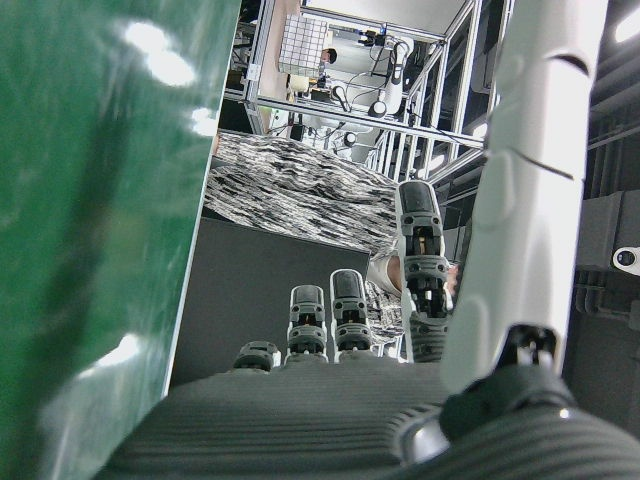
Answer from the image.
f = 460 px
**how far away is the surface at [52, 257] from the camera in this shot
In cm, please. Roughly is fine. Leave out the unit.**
9

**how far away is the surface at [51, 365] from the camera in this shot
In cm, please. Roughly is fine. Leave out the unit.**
10

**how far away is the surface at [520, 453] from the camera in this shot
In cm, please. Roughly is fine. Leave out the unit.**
6

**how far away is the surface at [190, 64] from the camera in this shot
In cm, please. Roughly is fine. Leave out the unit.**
16

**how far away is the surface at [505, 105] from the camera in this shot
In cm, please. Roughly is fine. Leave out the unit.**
8

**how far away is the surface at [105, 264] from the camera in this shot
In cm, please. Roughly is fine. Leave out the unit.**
12

